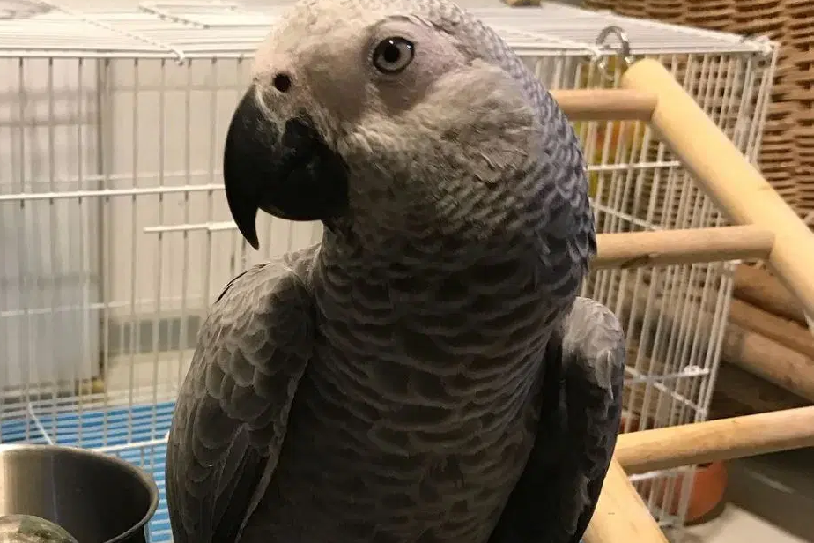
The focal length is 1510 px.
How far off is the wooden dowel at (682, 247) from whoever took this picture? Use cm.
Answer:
Roughly 64.6 centimetres
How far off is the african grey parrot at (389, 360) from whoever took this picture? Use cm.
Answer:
Roughly 48.0 centimetres
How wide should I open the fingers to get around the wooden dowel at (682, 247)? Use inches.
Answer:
Roughly 0.6 inches
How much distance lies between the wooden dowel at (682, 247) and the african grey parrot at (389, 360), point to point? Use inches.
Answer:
Roughly 8.4 inches
